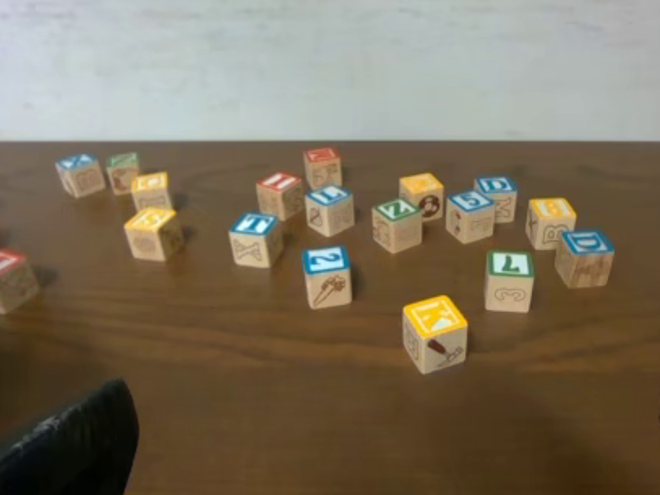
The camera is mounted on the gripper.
- Which direction would be a mistaken instruction for sliding from the yellow-faced cube at (552,215) over to the wooden cube at (433,318) in this image, left or right?
A) right B) left
- A
- Which side of the wooden cube at (433,318), left or right as the camera sees it, would you poke so that it slides farther from the yellow-faced cube at (552,215)?
A) right B) left
- A
